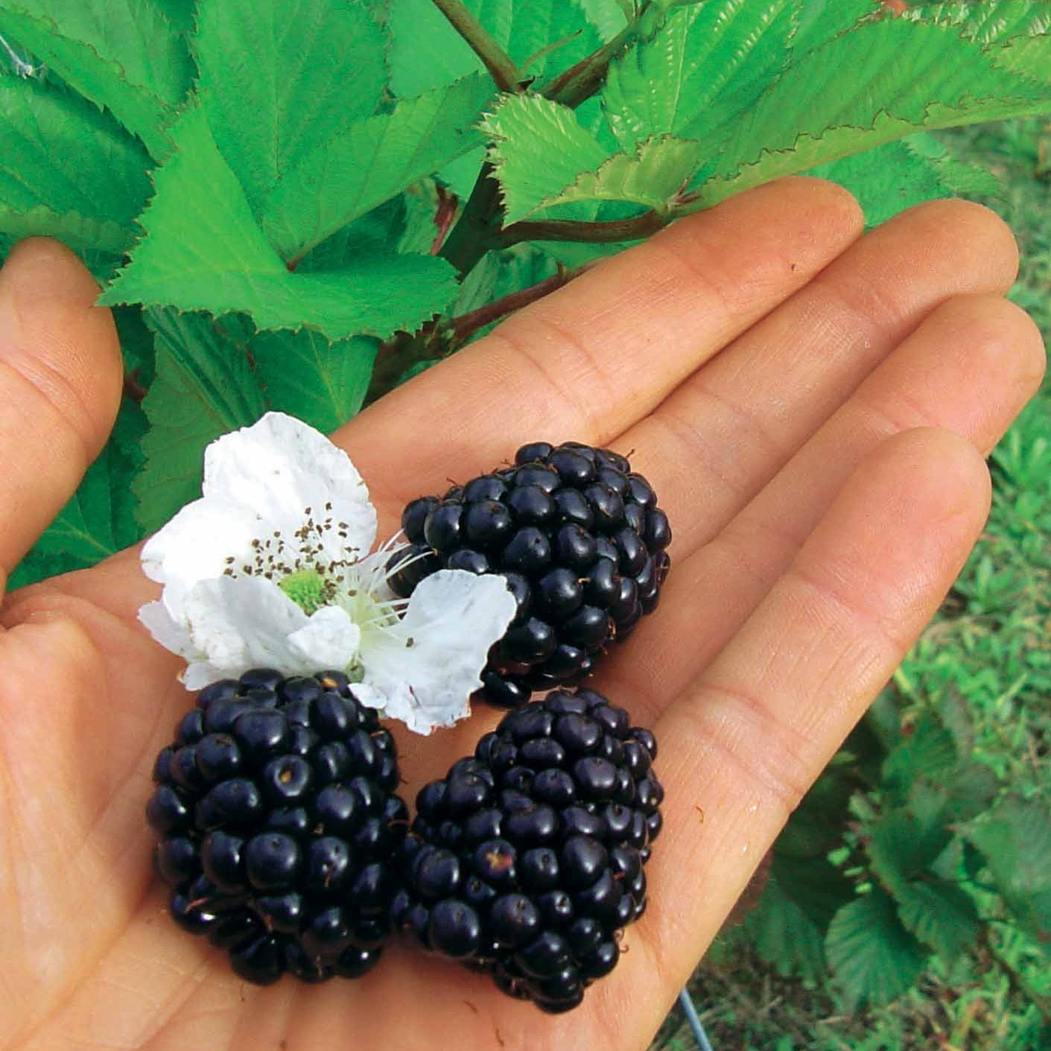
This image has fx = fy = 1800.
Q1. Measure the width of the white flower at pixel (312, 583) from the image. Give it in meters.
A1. 0.037 m

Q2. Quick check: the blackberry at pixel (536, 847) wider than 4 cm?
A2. no

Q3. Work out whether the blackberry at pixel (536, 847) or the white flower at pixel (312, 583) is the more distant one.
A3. the white flower

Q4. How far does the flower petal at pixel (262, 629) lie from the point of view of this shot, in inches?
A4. 7.4 in

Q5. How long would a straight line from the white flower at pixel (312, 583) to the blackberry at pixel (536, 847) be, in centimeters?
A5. 4.5 cm

